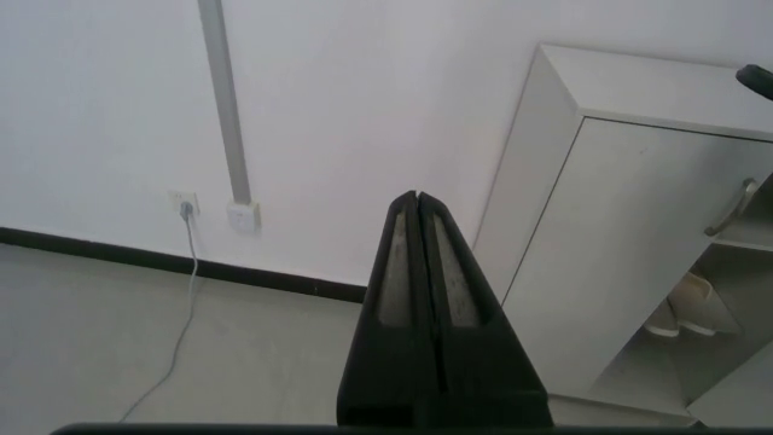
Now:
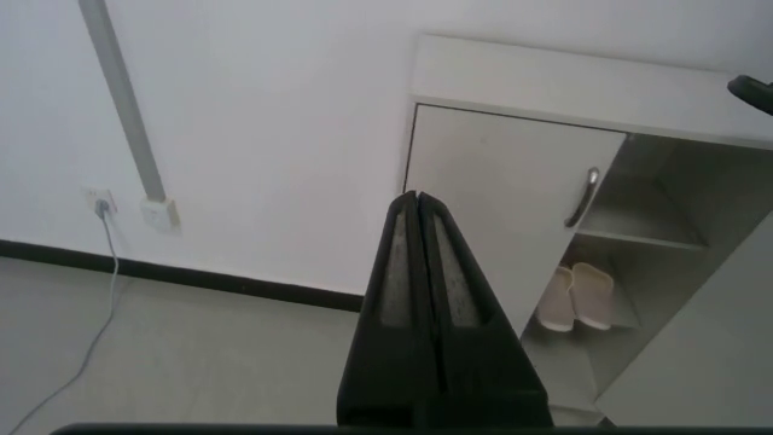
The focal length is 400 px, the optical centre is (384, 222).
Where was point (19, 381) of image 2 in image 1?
[116, 378]
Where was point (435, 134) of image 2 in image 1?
[597, 147]
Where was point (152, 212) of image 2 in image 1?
[238, 214]
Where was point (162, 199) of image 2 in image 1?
[248, 202]
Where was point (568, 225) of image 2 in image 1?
[710, 234]
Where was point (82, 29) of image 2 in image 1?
[197, 39]
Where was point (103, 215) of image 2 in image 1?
[187, 217]
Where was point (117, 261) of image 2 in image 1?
[197, 262]
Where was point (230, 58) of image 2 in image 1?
[340, 66]
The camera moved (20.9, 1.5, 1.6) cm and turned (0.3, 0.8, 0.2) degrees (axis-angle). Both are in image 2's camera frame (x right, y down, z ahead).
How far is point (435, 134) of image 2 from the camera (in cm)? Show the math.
Match in image 1: (597, 147)
Lens distortion: small
Corrected for the turn = (597, 147) rotated by (-0.3, -0.8, -0.2) degrees = (589, 149)
Disparity in x = 589 - 435 = 154 px
Pixels from centre = 589 - 384 = 205 px
Depth = (focal length · move right - pixels from centre · move ahead) / disparity = (400 · 20.9 - 205 · 1.6) / 154 = (8360 - 328) / 154 = 8032 / 154 = 52.2 cm
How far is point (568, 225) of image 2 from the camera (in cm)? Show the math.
Match in image 1: (710, 234)
Lens distortion: small
Corrected for the turn = (710, 234) rotated by (-0.3, -0.8, -0.2) degrees = (701, 235)
Disparity in x = 701 - 568 = 133 px
Pixels from centre = 701 - 384 = 317 px
Depth = (focal length · move right - pixels from centre · move ahead) / disparity = (400 · 20.9 - 317 · 1.6) / 133 = (8360 - 507.2) / 133 = 7852.8 / 133 = 59.0 cm
